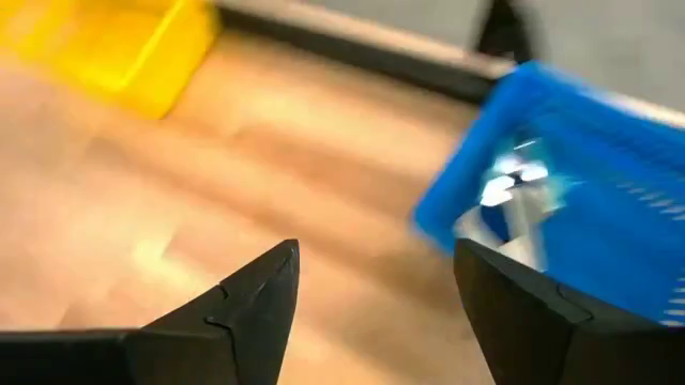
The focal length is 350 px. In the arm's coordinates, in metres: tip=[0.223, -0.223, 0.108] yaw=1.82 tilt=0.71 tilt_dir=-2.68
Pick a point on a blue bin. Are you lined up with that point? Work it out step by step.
Blue bin: at (583, 183)
Going straight down, the gripper lands at: (398, 282)
Error right in the image ≈ 0.120 m
Error up in the image ≈ 0.060 m
Image right, in the arm's axes = (cos(yaw), sin(yaw)) = (cos(1.82), sin(1.82)) = (-0.247, 0.969)
Image up, in the arm's axes = (-sin(yaw), cos(yaw)) = (-0.969, -0.247)
Move = error right · image right + error up · image up = 0.120 · (-0.247, 0.969) + 0.060 · (-0.969, -0.247) = (-0.088, 0.101) m
Goal = tip + move = (0.223, -0.223) + (-0.088, 0.101) = (0.135, -0.122) m
Distance to move = √((-0.088)² + 0.101²) = 0.134 m
Lined up (within 0.02 m)? 0.134 ≥ 0.02, so no
